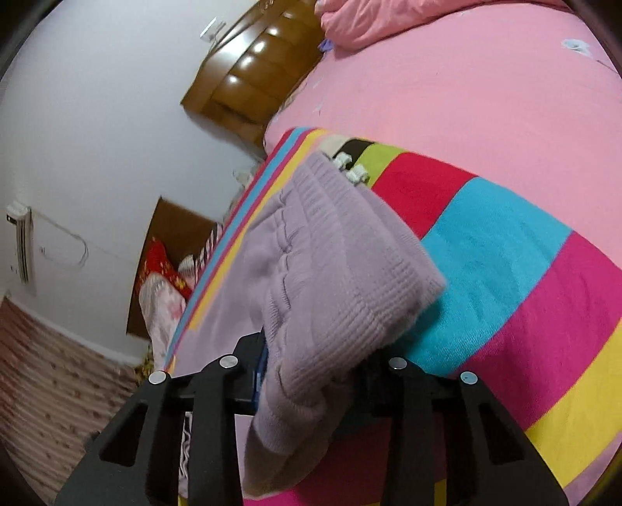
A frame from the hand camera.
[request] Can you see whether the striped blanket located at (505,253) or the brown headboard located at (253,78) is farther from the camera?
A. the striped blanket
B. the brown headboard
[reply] B
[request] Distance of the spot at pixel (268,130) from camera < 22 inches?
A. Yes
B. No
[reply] B
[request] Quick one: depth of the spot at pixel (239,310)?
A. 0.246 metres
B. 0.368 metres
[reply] A
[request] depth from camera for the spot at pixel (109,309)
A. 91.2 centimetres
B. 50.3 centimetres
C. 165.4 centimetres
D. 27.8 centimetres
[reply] C
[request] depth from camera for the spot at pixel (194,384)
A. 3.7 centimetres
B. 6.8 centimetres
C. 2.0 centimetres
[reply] B
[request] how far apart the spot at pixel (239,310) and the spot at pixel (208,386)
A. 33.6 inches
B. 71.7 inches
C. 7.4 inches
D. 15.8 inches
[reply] C
